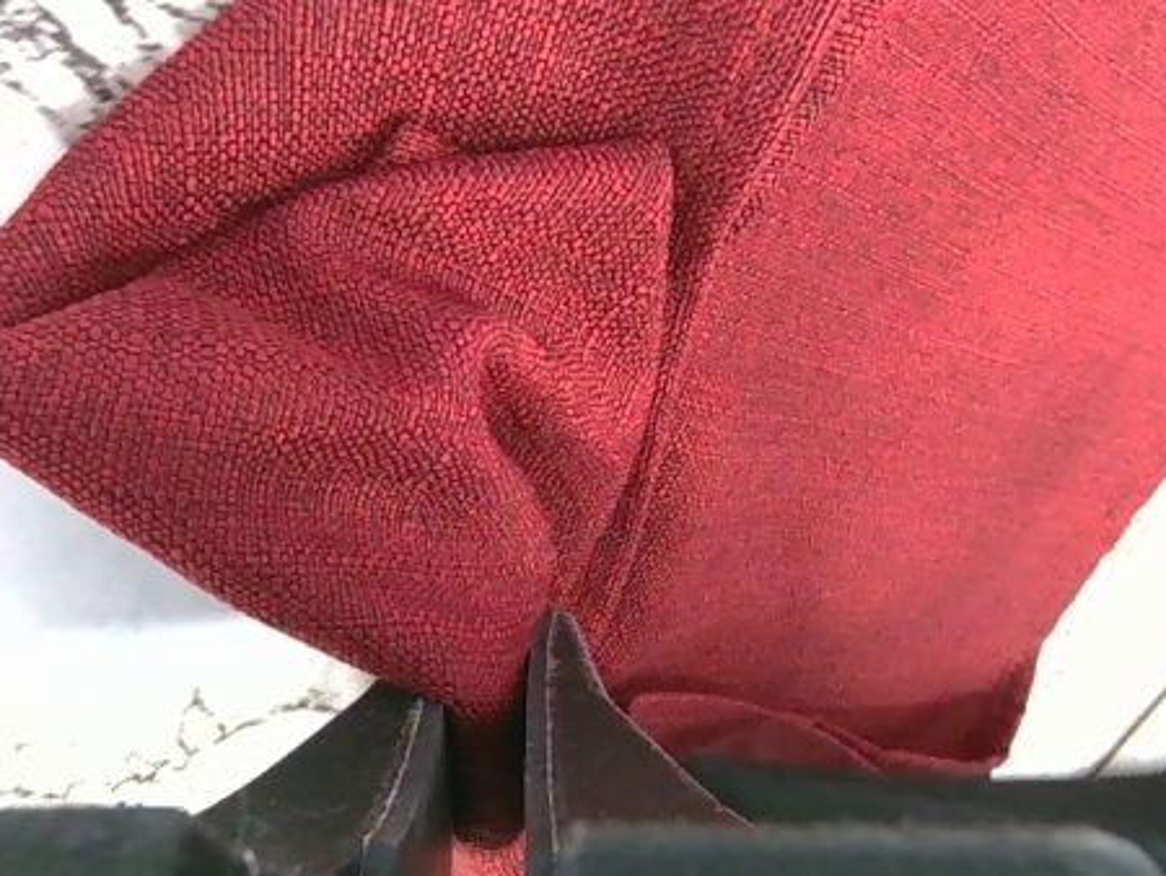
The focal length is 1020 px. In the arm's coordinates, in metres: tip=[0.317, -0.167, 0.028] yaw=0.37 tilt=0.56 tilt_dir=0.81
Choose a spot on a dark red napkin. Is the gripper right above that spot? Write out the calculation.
Dark red napkin: pixel (739, 270)
Where the gripper would land: (458, 584)
Offset right in the image ≈ 0.046 m
Offset up in the image ≈ 0.044 m
Image right, in the arm's axes = (cos(yaw), sin(yaw)) = (cos(0.37), sin(0.37)) = (0.932, 0.362)
Image up, in the arm's axes = (-sin(yaw), cos(yaw)) = (-0.362, 0.932)
Move = offset right × image right + offset up × image up = 0.046 × (0.932, 0.362) + 0.044 × (-0.362, 0.932) = (0.027, 0.058) m
New position = tip + move = (0.317, -0.167) + (0.027, 0.058) = (0.344, -0.109) m
Distance to move = √(0.027² + 0.058²) = 0.064 m
Lined up (within 0.02 m)? 0.064 ≥ 0.02, so no
